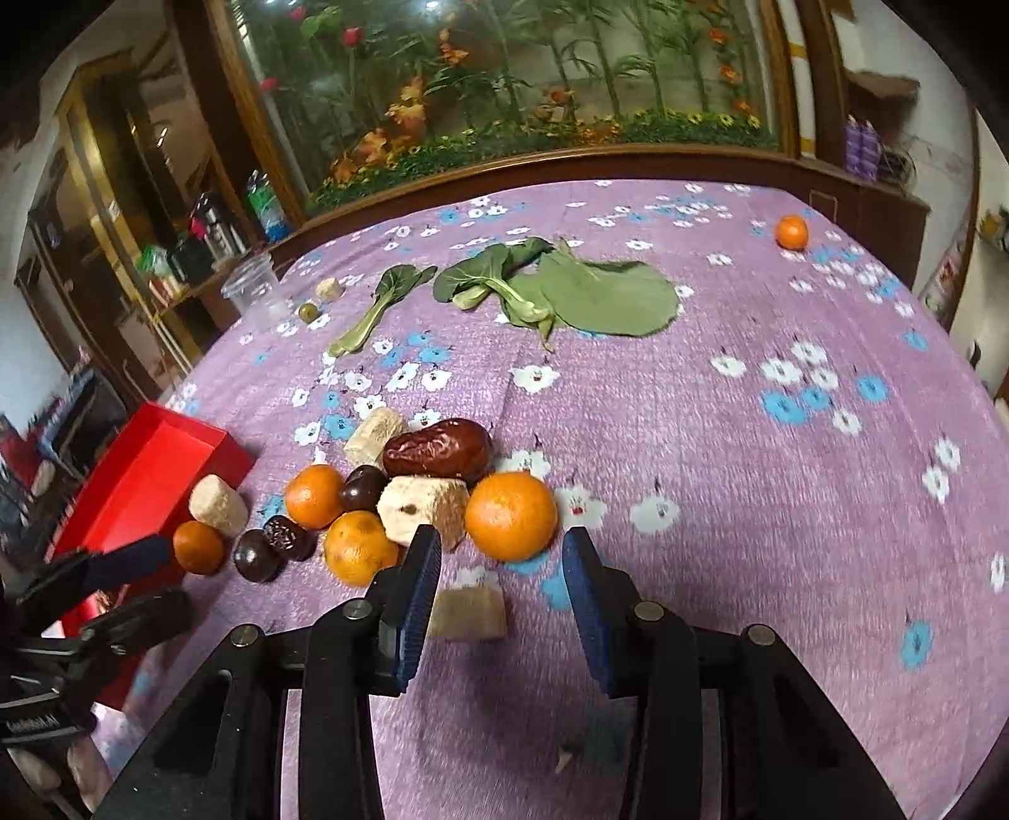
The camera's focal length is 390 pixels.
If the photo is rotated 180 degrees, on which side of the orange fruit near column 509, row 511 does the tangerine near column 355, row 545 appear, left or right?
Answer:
right
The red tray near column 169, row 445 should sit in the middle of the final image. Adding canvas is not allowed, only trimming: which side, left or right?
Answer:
right
